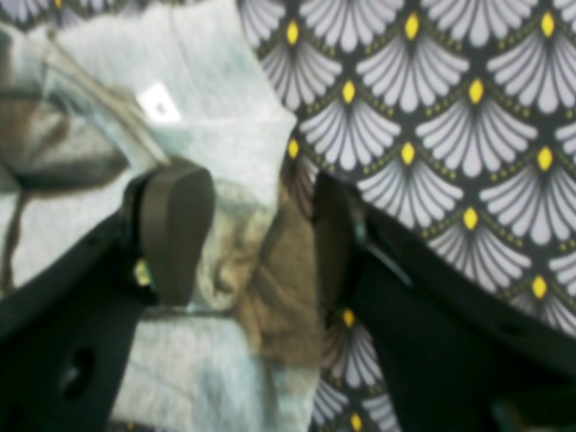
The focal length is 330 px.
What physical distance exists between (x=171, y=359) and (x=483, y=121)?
0.136 metres

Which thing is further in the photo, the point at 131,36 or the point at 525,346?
the point at 131,36

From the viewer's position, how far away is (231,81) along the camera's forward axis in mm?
104

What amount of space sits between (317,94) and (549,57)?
69mm

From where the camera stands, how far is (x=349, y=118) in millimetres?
115

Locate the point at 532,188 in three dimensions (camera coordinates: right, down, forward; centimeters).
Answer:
(7.6, -0.9, 11.0)

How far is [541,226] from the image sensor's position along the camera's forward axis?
0.111 meters

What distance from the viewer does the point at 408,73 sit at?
111mm

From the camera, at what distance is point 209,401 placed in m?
0.120

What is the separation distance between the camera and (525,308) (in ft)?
0.375

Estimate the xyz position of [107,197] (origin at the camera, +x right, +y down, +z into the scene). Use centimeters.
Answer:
(-6.0, -0.6, 10.3)

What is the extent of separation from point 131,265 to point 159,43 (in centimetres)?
6.9

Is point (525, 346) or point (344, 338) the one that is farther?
point (344, 338)

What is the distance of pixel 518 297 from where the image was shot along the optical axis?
114 millimetres

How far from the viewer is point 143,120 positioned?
9.6cm

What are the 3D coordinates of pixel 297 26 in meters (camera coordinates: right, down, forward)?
(0.003, -0.065, 0.113)

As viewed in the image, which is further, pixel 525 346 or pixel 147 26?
pixel 147 26

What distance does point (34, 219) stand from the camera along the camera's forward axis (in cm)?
10.4

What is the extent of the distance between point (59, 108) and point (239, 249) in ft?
0.232

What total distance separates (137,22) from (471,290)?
0.113 metres

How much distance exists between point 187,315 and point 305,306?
44mm
